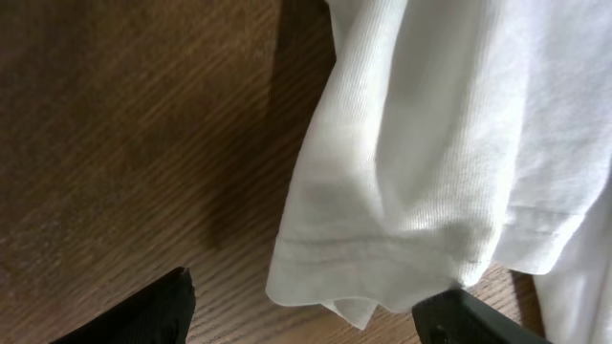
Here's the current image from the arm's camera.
Question: To aim at the cloth seen at (x=453, y=162), where should the TCP go, across and up or down?
Answer: Right by 1.5 inches; up by 1.6 inches

Question: Guess how far the cloth seen at (x=453, y=162) is from the lens.
Answer: 3.0 inches

